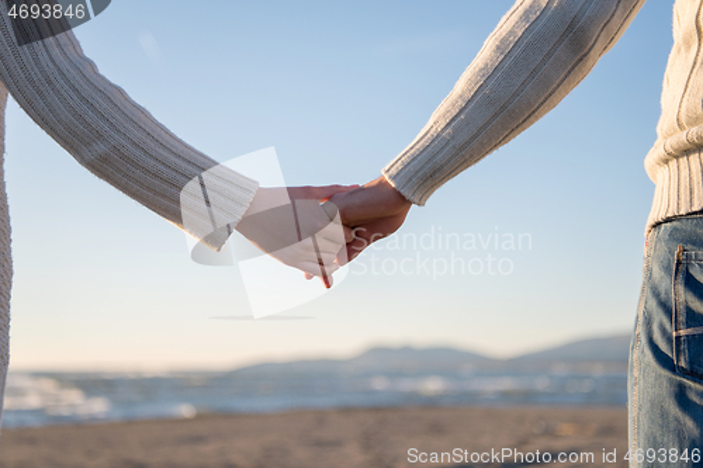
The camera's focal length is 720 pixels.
[INFO] the ribbed knit cuff at (215, 204) - width: 8.5 centimeters
